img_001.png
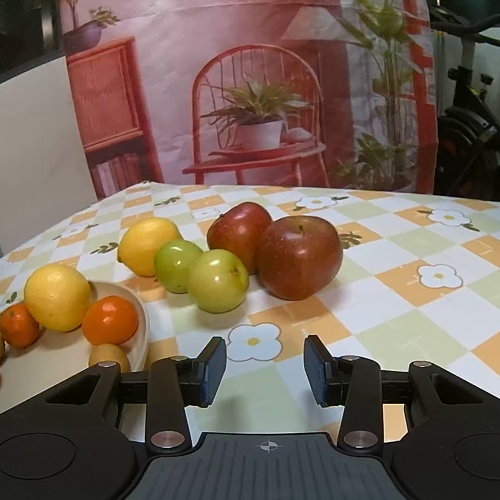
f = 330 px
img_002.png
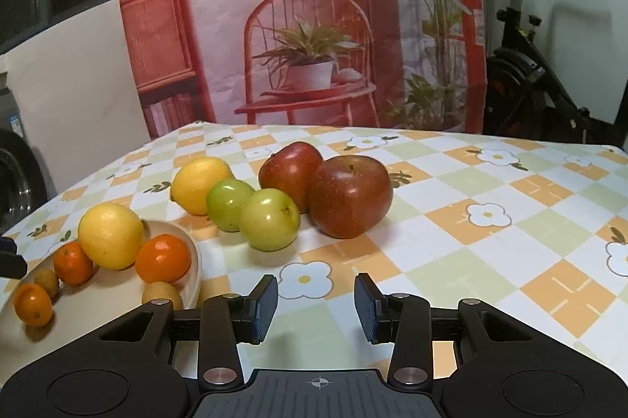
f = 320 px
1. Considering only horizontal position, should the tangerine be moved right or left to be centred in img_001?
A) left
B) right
B) right
